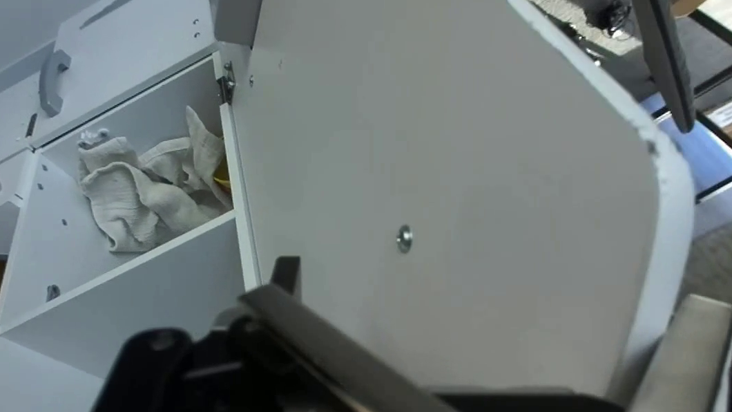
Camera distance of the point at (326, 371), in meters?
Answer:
Somewhere near 0.087 meters.
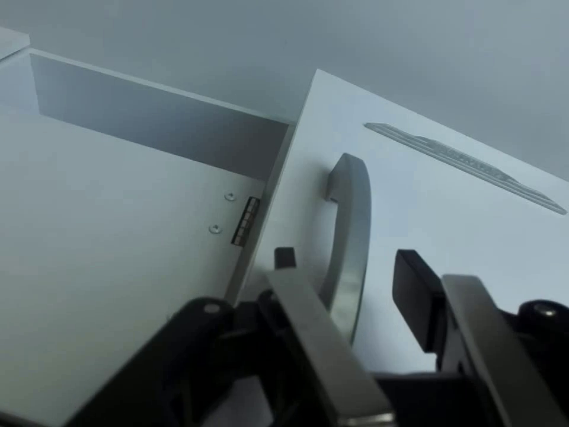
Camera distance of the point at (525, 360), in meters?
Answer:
Somewhere near 0.093 meters.
